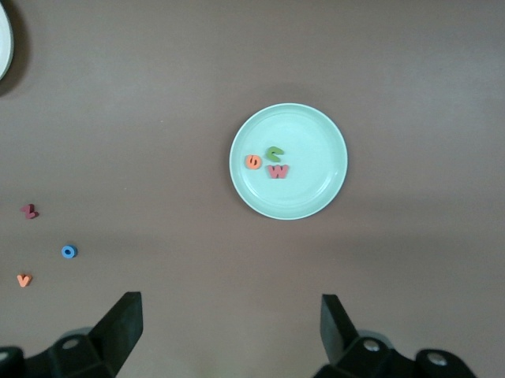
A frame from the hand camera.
How much more must the gripper move forward for its fingers to be level with the blue plate at [297, 129]?
38 centimeters
Compute the up-down displacement of the blue plate at [297, 129] from the gripper's pointing axis in the end effector's frame.
12 centimeters up
what sideways move puts the gripper in line with the blue plate at [297, 129]?
9 centimeters right
